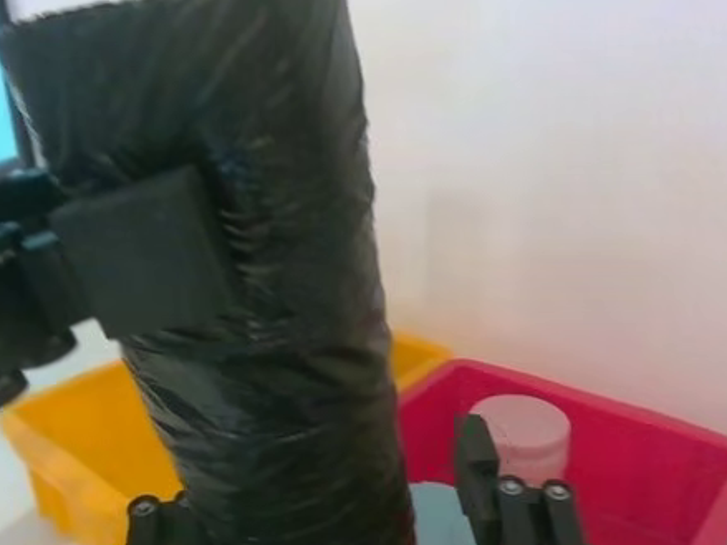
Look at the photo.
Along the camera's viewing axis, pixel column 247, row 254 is 8.3 cm out.
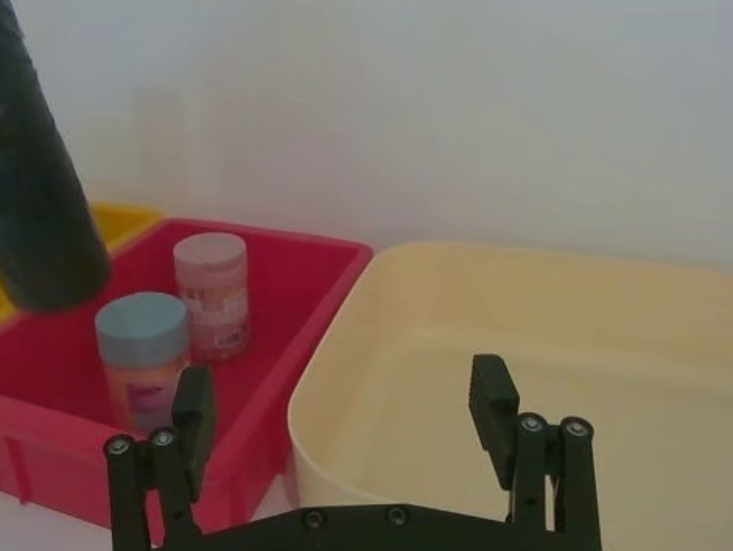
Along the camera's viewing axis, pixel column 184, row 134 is 51.5 cm out.
